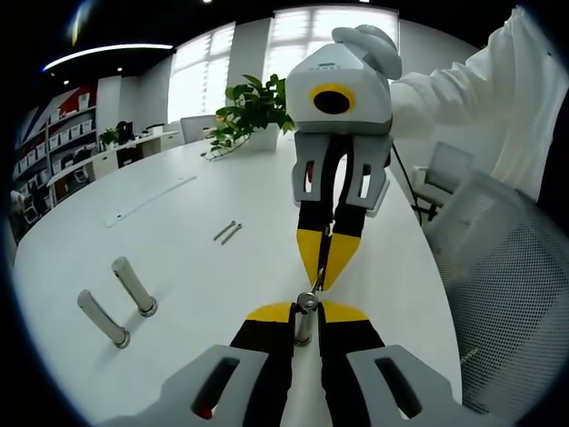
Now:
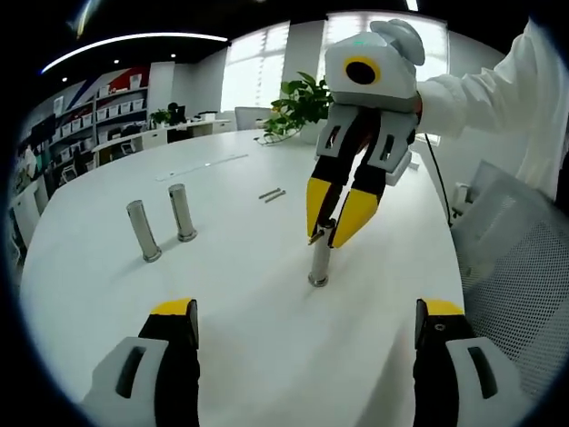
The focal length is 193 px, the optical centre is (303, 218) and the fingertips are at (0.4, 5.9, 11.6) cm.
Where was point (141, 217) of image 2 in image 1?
[93, 308]
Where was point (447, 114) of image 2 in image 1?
[418, 119]
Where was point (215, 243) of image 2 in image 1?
[178, 312]
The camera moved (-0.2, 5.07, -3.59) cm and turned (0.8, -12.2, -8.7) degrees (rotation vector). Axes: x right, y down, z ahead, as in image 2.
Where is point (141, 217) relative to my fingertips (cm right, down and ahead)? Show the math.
Match in image 1: (93, 308)
Lens distortion: too large to triangulate
Estimated depth: about 13.9 cm
Right of the camera: about -15.9 cm
Down from the camera: about -0.1 cm
From the fingertips = (right, down, depth) - fingertips = (-15.9, -0.1, 13.9) - (0.4, 5.9, 11.6) = (-16.3, -6.0, 2.3) cm
Between the fingers? no
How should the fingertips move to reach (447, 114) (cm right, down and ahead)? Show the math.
Match in image 1: (418, 119)
Lens distortion: too large to triangulate
Estimated depth: about 15.4 cm
Right of the camera: about 17.1 cm
Down from the camera: about -12.3 cm
From the fingertips = (right, down, depth) - fingertips = (17.1, -12.3, 15.4) - (0.4, 5.9, 11.6) = (16.7, -18.2, 3.8) cm
Between the fingers? no
